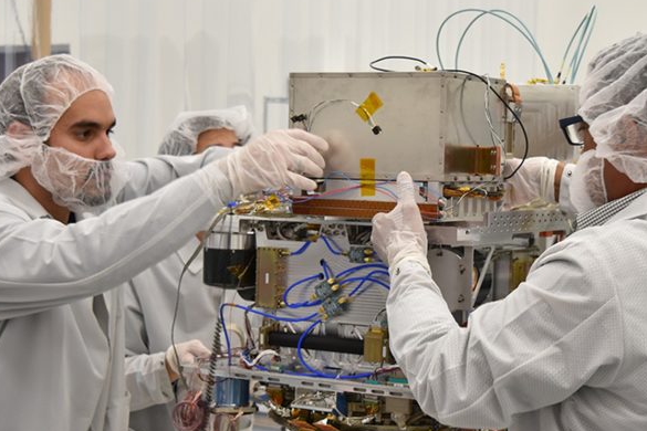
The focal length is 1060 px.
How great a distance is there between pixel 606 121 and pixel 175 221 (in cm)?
74

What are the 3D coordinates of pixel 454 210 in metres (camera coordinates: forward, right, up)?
(1.70, 0.21, 0.01)

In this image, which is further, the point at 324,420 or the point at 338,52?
the point at 338,52

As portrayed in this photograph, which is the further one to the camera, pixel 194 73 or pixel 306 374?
pixel 194 73

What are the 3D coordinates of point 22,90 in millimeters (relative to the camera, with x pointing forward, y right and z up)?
(2071, -577, 241)

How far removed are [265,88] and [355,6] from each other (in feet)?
2.07

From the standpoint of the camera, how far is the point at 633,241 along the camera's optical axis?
4.50ft

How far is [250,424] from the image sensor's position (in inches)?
98.7

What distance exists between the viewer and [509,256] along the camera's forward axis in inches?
80.3

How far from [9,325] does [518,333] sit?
0.96m

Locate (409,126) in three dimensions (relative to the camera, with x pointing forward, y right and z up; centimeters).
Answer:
(166, 14, 14)

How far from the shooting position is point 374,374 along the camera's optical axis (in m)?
1.64

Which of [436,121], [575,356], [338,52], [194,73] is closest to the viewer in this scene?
[575,356]

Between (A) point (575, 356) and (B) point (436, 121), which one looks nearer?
(A) point (575, 356)

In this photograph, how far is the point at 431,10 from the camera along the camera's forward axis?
15.1 feet

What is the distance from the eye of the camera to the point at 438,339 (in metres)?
1.47

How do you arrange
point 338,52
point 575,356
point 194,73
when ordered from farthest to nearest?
1. point 338,52
2. point 194,73
3. point 575,356

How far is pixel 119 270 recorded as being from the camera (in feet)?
5.94

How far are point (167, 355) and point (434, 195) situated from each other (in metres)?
0.81

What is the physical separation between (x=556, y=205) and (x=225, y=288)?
0.73 m

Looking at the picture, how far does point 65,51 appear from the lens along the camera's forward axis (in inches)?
127

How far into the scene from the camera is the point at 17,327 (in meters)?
1.91

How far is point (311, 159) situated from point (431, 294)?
0.31m
